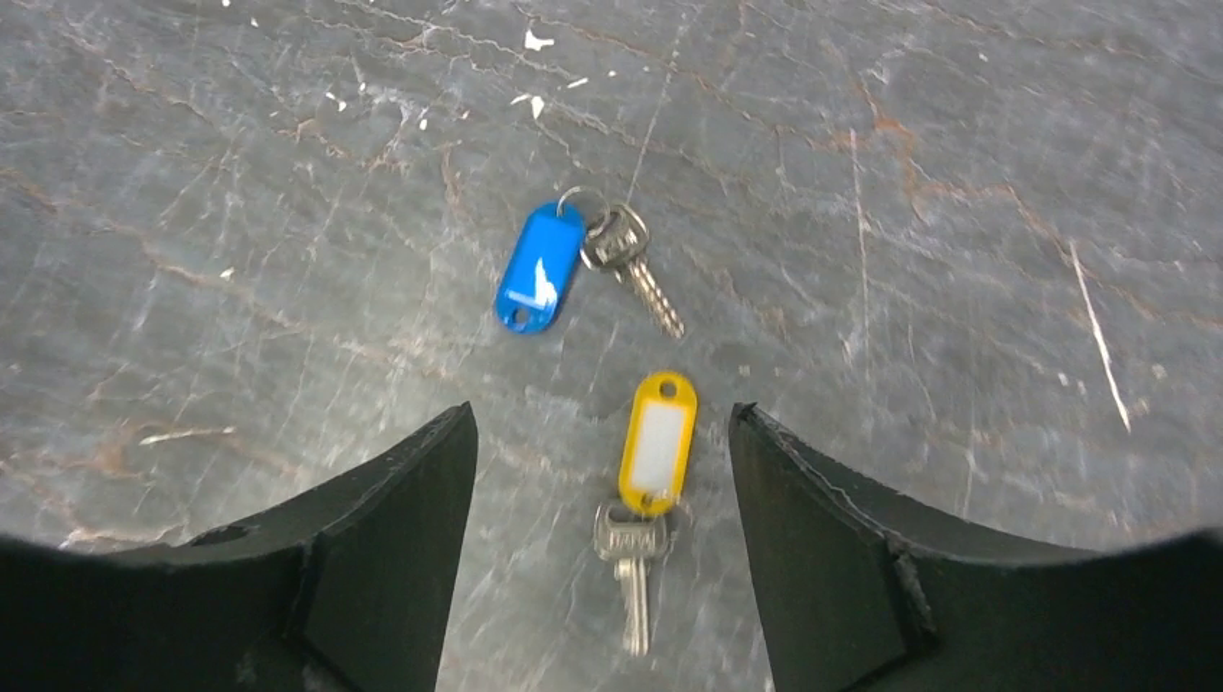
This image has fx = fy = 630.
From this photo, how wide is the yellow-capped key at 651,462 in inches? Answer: 0.8 in.
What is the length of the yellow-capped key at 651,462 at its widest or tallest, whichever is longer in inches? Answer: 2.0 in.
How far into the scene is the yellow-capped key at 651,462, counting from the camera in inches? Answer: 8.3 in.
